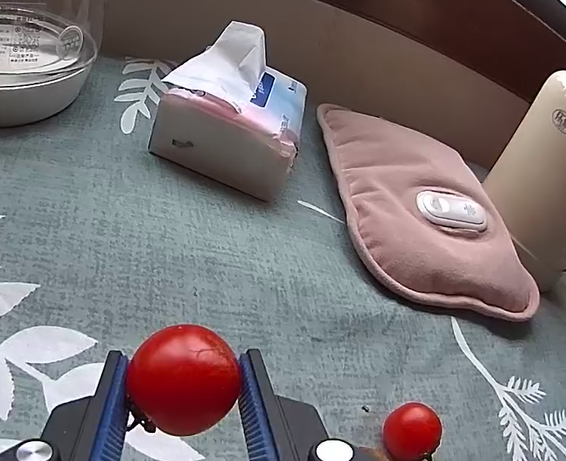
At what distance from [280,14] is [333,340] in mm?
366

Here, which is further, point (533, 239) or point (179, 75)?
point (533, 239)

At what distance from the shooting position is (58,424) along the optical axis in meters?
0.08

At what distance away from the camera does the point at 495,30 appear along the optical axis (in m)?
0.53

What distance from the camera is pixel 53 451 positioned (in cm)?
7.1

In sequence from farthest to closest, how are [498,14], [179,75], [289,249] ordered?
[498,14] → [179,75] → [289,249]

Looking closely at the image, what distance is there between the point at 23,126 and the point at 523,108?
641 mm

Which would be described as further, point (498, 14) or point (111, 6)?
point (498, 14)

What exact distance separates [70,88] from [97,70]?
0.282 ft

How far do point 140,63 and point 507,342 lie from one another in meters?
0.39

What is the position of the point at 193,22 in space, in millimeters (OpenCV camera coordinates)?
(-85, -216, 444)

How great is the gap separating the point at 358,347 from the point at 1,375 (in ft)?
0.57

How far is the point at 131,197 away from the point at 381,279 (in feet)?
0.51

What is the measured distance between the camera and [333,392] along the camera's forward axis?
0.21m

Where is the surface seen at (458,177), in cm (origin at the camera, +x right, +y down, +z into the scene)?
(14.9, -4.4, 37.2)

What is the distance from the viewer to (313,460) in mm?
79

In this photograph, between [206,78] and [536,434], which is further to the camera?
[206,78]

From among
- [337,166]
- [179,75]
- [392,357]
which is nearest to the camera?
[392,357]

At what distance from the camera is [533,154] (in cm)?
37.3

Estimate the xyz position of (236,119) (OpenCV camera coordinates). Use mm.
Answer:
(-27, -68, 284)

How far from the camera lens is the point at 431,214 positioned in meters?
0.33

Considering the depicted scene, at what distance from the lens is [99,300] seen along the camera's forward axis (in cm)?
19.1

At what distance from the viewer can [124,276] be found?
0.21m
